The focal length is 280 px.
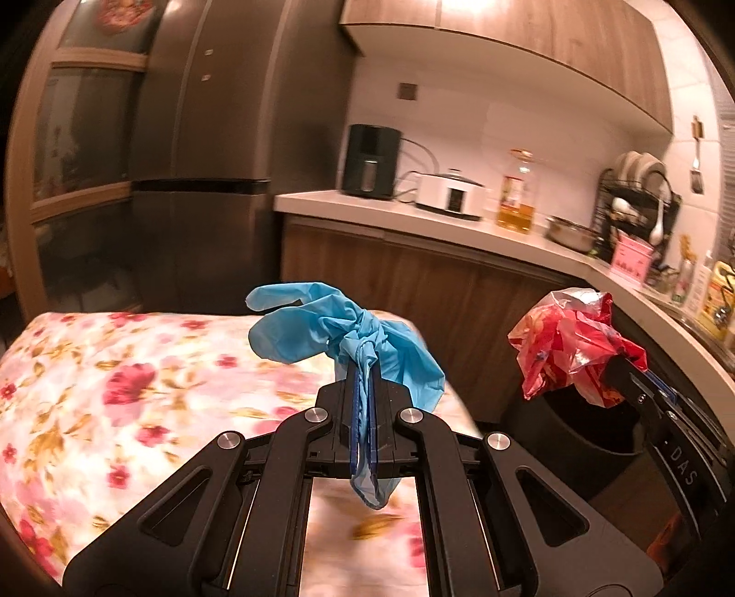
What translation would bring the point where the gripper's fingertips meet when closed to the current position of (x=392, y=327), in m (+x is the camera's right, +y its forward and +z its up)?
(0.014, 0.003, 0.018)

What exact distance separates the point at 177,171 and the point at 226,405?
83.4 cm

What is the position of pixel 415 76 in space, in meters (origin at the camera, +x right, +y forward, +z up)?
(0.241, 1.022, 1.023)

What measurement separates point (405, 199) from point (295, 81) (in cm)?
68.1

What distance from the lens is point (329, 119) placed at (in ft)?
3.274

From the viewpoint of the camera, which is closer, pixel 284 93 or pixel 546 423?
pixel 546 423

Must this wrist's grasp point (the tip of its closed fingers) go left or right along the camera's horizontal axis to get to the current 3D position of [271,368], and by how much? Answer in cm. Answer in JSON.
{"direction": "left", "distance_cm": 11.8}

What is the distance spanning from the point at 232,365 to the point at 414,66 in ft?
4.641

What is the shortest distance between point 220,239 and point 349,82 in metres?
0.950

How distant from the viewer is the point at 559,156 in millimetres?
989

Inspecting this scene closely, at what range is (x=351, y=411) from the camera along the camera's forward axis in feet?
0.273

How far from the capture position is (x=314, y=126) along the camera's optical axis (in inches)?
35.19

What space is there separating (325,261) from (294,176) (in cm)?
32.2

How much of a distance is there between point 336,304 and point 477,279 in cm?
72.4

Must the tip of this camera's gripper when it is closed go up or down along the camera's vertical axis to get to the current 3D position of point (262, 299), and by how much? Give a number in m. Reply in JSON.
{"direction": "up", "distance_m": 0.031}

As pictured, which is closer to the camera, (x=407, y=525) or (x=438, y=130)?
(x=407, y=525)

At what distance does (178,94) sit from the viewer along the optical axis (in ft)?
1.990

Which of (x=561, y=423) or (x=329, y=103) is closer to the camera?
(x=561, y=423)

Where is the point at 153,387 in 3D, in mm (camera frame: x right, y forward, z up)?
(-244, 242, -110)

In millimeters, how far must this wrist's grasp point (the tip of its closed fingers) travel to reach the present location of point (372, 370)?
22

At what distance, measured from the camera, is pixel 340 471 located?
0.214ft

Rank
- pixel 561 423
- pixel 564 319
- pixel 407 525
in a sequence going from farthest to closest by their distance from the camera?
pixel 561 423 > pixel 407 525 > pixel 564 319

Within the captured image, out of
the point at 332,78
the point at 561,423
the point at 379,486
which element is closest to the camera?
the point at 379,486

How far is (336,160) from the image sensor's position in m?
1.209

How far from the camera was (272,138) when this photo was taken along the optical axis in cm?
68.2

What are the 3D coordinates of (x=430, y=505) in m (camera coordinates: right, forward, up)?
(0.014, 0.046, -0.046)

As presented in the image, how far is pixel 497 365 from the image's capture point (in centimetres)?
85.1
